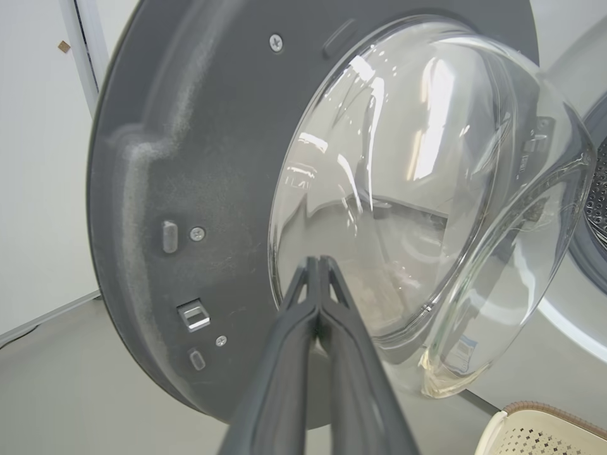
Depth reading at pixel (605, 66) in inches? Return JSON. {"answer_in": 12.0}
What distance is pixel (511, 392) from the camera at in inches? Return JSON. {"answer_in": 20.6}
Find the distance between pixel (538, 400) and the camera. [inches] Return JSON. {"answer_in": 19.2}
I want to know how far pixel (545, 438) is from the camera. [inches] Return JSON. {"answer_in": 17.1}
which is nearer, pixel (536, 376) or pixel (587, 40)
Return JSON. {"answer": "pixel (587, 40)"}
